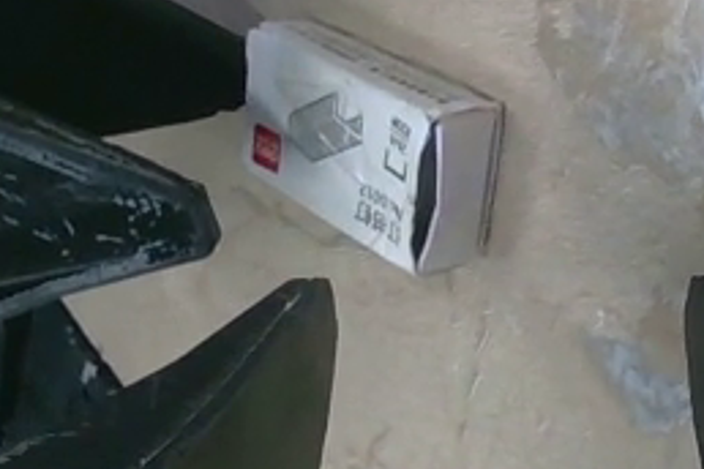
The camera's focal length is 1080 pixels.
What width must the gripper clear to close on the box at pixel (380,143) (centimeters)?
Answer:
Just about 3.3 centimeters.
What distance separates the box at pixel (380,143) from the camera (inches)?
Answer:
Depth: 7.4 inches.
